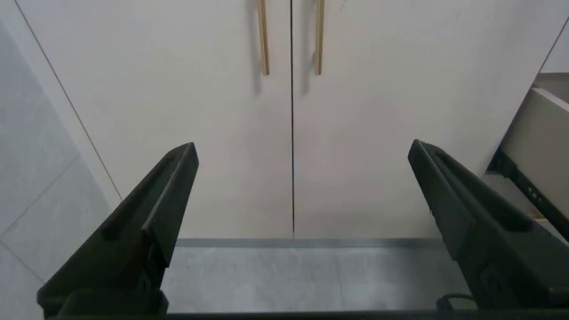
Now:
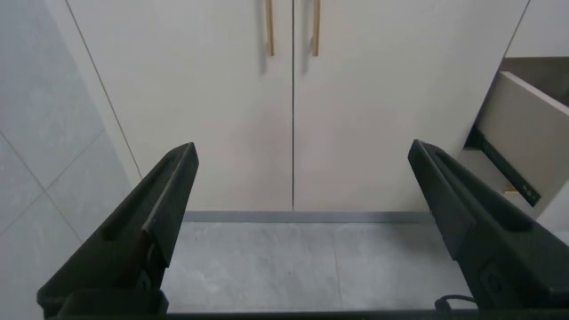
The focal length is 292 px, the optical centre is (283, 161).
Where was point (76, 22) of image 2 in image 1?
[34, 37]
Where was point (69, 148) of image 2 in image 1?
[32, 182]
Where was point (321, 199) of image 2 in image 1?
[324, 226]
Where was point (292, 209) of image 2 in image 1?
[292, 236]
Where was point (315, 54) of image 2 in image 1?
[317, 72]
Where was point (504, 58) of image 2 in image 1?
[539, 73]
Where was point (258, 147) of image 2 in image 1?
[253, 173]
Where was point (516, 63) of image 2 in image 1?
[552, 80]
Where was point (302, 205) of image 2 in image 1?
[302, 231]
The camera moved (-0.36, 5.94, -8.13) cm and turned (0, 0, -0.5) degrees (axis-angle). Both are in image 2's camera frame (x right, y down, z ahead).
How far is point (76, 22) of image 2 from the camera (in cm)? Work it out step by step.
Match in image 1: (34, 37)
Lens distortion: small
With the camera's turn undone = (34, 37) rotated by (0, 0, 0.5) degrees = (35, 35)
Shift in x = 35 - 76 = -41 px
Pixels from centre = 35 - 283 = -248 px
Depth = (focal length * move right - pixels from centre * move ahead) / shift = (292 * (-0.36) - (-248) * (-8.13)) / (-41) = (-105.12 - 2016.24) / (-41) = -2121.36 / (-41) = 51.7 cm
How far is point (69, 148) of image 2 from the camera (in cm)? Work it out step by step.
Match in image 1: (32, 182)
Lens distortion: small
With the camera's turn undone = (32, 182) rotated by (0, 0, 0.5) degrees = (32, 180)
Shift in x = 32 - 69 = -37 px
Pixels from centre = 32 - 283 = -251 px
Depth = (focal length * move right - pixels from centre * move ahead) / shift = (292 * (-0.36) - (-251) * (-8.13)) / (-37) = (-105.12 - 2040.63) / (-37) = -2145.75 / (-37) = 58.0 cm
